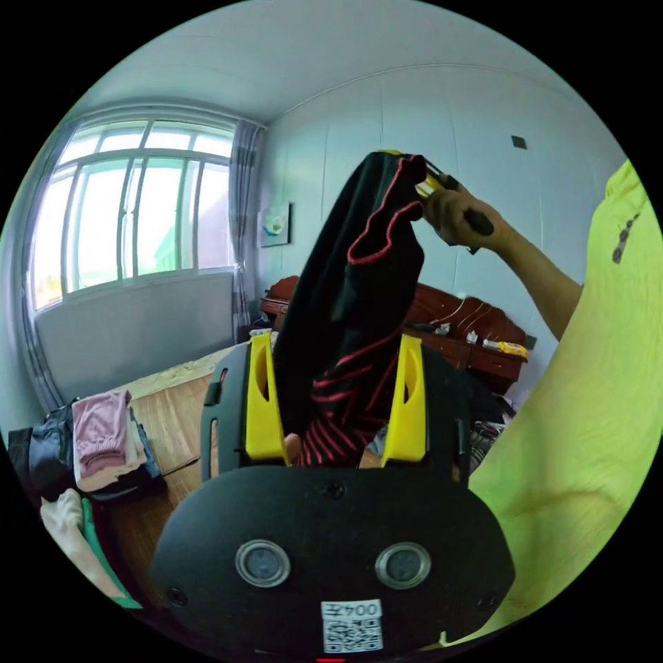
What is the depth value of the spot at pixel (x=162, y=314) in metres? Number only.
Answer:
1.92
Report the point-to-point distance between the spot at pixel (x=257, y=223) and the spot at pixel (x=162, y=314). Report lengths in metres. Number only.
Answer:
1.94
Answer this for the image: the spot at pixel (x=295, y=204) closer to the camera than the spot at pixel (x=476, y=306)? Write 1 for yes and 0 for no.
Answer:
0
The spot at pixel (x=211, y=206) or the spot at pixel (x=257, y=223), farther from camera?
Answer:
spot at pixel (x=257, y=223)
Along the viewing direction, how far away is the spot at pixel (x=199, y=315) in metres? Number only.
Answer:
2.37
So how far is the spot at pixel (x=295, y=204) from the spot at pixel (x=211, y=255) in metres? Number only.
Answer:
1.40
